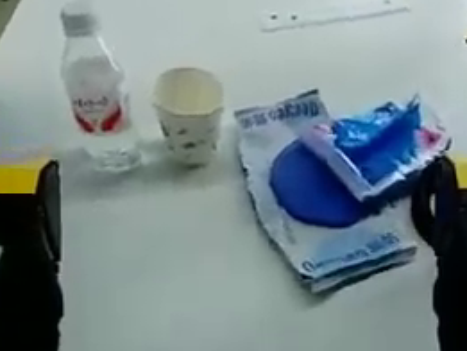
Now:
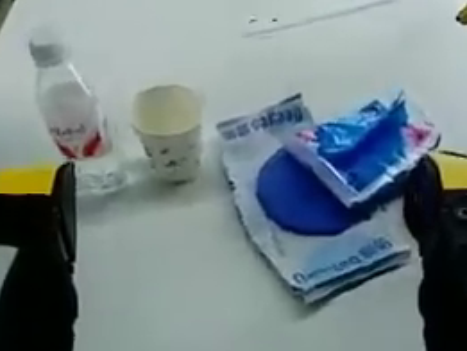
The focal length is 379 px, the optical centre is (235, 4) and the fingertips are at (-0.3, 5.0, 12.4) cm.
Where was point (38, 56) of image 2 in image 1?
[69, 25]
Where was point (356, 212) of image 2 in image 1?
[367, 206]
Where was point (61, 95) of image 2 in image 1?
[85, 71]
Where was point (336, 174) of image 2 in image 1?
[351, 166]
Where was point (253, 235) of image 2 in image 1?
[264, 222]
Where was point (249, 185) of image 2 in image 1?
[263, 174]
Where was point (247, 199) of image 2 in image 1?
[260, 187]
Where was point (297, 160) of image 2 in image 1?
[312, 152]
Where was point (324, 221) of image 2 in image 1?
[335, 213]
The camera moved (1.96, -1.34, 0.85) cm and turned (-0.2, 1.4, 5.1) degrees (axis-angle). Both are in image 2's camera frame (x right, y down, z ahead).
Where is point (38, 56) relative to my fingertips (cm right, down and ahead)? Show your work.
In image 1: (69, 25)
Lens distortion: too large to triangulate
Depth ≈ 26.4 cm
Right of the camera ≈ -15.3 cm
Down from the camera ≈ 4.0 cm
Offset = (right, down, depth) - fingertips = (-15.3, 4.0, 26.4) - (-0.3, 5.0, 12.4) = (-15.0, -1.0, 14.0) cm
Is that point where the fingertips would close? no
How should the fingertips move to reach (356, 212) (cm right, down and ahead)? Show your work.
In image 1: (367, 206)
Lens distortion: too large to triangulate
Depth ≈ 28.8 cm
Right of the camera ≈ 10.8 cm
Down from the camera ≈ 18.5 cm
Offset = (right, down, depth) - fingertips = (10.8, 18.5, 28.8) - (-0.3, 5.0, 12.4) = (11.1, 13.5, 16.4) cm
Is that point where the fingertips would close? no
